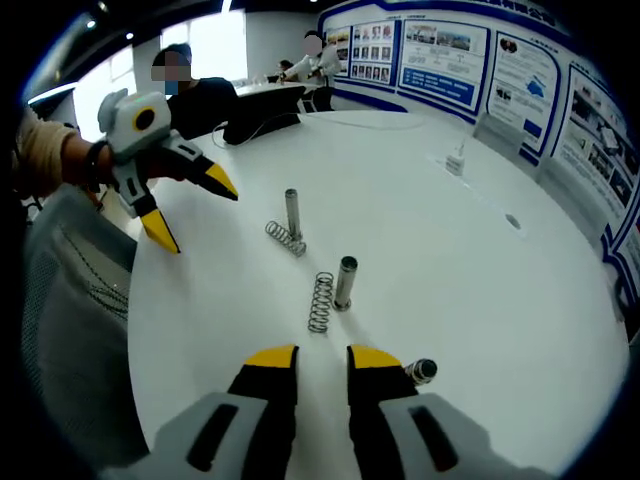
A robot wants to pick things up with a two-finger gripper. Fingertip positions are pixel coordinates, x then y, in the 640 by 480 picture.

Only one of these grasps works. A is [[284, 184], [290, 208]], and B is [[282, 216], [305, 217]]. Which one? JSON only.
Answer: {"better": "B", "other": "misses"}

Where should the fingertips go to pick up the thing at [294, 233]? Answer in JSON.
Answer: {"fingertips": [[272, 216], [311, 224]]}

